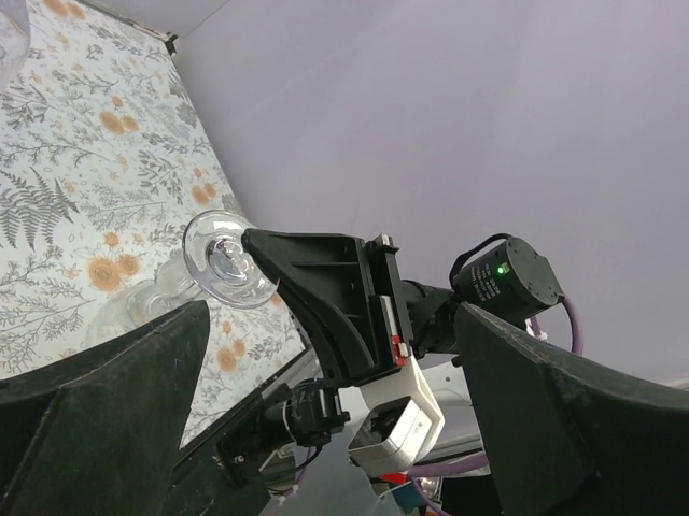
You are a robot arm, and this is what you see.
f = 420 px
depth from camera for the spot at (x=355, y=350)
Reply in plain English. The camera is 27.4 cm from the spot at (x=355, y=350).
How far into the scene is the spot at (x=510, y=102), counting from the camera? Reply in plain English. It's about 68.6 cm away.
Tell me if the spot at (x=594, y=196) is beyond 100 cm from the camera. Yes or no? no
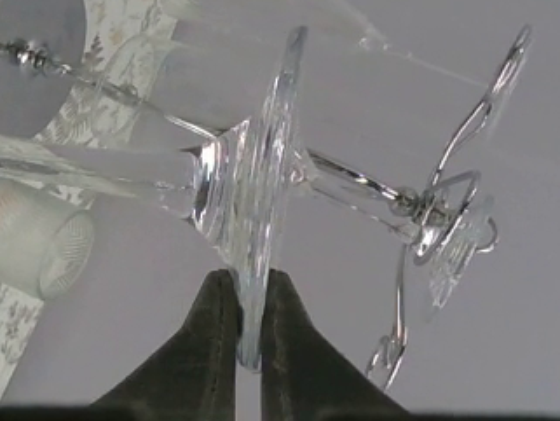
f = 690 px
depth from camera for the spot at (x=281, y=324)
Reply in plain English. The camera is 10.8 cm from the spot at (x=281, y=324).
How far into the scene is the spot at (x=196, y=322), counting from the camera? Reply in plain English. It's about 10.9 cm away.
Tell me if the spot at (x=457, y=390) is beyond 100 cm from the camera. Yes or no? no
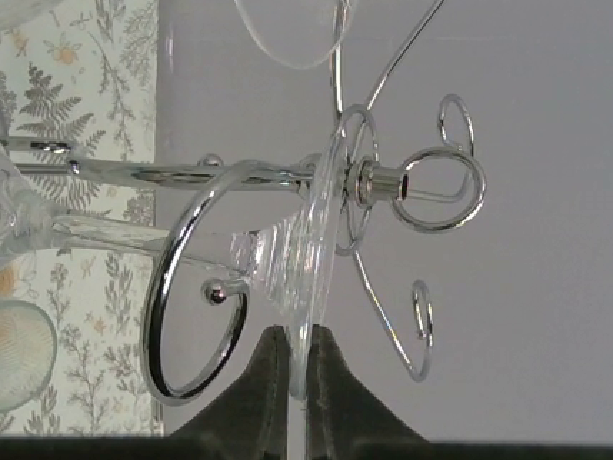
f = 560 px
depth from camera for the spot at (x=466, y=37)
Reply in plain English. The camera is 44.6 cm from the spot at (x=466, y=37).
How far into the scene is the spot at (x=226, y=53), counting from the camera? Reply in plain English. It's about 55.1 cm away.
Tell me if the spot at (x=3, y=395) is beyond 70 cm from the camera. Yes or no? no
